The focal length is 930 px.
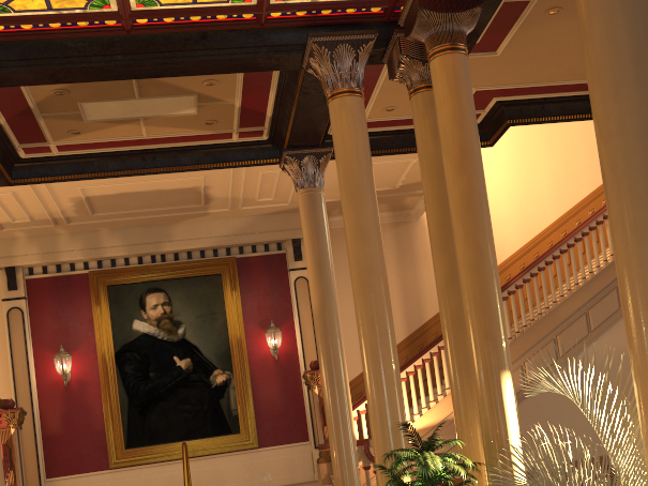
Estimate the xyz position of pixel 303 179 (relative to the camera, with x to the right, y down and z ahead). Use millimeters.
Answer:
(-257, -798, 12323)

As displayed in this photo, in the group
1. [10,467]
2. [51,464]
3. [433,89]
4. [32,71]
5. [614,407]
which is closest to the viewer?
[614,407]

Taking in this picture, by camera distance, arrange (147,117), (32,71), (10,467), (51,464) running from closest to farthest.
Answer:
(32,71), (147,117), (10,467), (51,464)

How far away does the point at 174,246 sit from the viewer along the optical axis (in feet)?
54.3

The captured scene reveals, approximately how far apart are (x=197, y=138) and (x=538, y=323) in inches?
219

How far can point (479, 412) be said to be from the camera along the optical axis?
7.97 metres

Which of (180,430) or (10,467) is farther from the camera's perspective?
(180,430)

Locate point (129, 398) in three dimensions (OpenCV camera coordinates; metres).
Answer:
(-3.32, 2.70, 16.18)

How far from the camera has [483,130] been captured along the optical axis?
43.4 ft

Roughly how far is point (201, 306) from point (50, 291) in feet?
8.41

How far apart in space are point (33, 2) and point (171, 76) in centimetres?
154

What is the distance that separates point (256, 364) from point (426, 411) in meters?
4.38

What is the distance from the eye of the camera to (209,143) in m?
12.6

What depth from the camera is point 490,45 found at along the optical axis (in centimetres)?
1070

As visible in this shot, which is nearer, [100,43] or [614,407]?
[614,407]

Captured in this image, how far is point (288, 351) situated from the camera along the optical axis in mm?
16719

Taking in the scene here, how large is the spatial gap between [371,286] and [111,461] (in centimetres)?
878

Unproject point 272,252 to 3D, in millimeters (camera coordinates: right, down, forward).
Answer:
(-909, 189, 17100)

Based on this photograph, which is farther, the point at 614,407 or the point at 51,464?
the point at 51,464

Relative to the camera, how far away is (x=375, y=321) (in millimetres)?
8735

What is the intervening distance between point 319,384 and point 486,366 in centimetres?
529

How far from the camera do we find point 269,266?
1706 centimetres

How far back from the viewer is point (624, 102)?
11.0ft
